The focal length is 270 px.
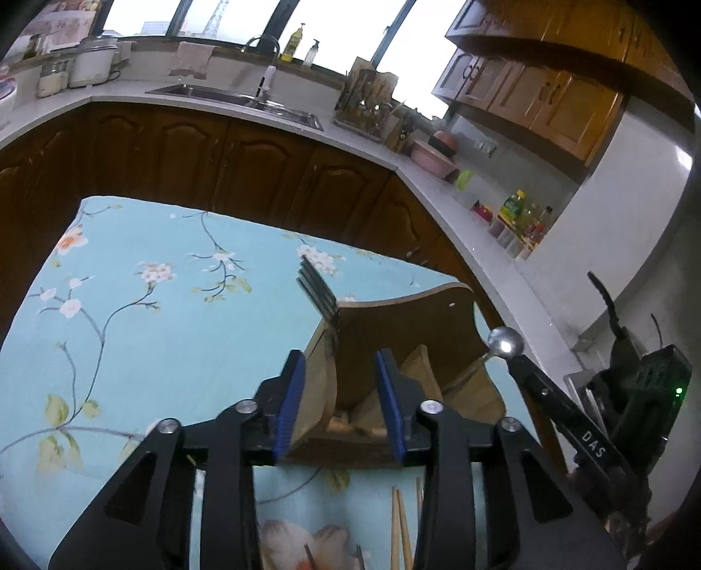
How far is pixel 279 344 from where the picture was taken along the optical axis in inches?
11.44

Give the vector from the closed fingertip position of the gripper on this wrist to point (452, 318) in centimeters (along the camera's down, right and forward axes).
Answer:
(-1.5, 7.6, 3.8)

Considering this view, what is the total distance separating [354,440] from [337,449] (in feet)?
0.10

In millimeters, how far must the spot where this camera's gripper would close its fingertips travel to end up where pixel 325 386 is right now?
15

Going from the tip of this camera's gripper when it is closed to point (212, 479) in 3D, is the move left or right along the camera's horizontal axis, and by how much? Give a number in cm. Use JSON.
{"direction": "left", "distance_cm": 3.0}

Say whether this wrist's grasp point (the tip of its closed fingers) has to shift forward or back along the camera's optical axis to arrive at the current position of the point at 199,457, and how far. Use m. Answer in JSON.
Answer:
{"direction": "back", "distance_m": 0.068}

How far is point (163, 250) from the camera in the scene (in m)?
0.30

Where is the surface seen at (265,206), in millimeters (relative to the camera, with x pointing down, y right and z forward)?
(-359, -319, 1123)

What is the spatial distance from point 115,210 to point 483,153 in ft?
5.52

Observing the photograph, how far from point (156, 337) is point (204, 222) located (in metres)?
0.21

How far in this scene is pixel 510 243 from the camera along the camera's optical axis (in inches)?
34.59

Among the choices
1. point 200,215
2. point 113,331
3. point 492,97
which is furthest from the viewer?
point 492,97

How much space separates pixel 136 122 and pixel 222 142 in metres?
0.41

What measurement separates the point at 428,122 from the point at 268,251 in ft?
5.30

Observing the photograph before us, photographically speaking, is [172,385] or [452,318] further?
[172,385]

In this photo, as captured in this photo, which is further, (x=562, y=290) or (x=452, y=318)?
(x=562, y=290)

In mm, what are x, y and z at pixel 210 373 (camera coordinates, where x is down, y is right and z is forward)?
(82, -123, 230)

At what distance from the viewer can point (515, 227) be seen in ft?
2.85

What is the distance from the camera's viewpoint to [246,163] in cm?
96.7

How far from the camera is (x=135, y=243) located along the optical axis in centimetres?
28.5

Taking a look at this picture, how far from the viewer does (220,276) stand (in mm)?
320

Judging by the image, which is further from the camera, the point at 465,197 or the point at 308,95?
the point at 308,95

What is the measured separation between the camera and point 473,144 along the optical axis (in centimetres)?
135.9

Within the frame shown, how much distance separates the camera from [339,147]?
992mm

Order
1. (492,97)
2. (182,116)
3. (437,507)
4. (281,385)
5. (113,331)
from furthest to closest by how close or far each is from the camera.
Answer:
1. (492,97)
2. (182,116)
3. (113,331)
4. (281,385)
5. (437,507)

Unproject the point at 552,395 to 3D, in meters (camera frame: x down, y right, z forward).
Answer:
(0.072, 0.145, 0.128)

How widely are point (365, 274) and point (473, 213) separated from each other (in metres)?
0.93
